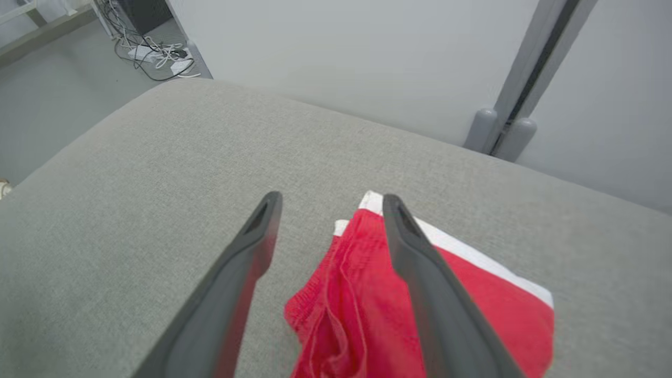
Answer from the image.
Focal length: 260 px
Q: Point to the garment. Not visible? Then just say "skip".
A: <347, 284>
Q: Which of these is closer to the viewer: the spot at pixel <369, 333> or the spot at pixel <277, 357>?
A: Pretty sure it's the spot at pixel <369, 333>.
Q: Please tell me the depth of the spot at pixel <145, 44> as seen from the camera.
A: Roughly 1562 mm.
